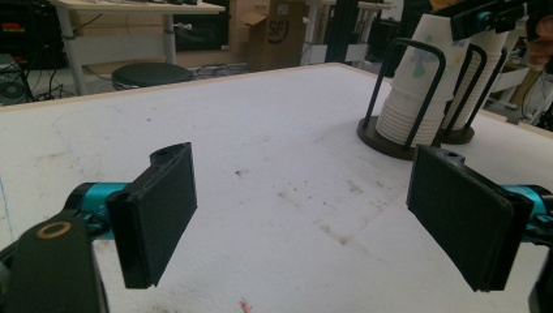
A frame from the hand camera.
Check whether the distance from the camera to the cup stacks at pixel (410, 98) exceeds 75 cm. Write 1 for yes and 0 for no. 0
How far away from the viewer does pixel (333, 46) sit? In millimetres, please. Approximately 1575 mm
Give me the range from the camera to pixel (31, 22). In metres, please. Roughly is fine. Approximately 2.02 m
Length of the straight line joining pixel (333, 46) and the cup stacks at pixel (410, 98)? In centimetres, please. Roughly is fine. Approximately 137 cm
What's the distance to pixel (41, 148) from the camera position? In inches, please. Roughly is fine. Approximately 11 in
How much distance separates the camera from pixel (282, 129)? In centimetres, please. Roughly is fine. Approximately 37 cm
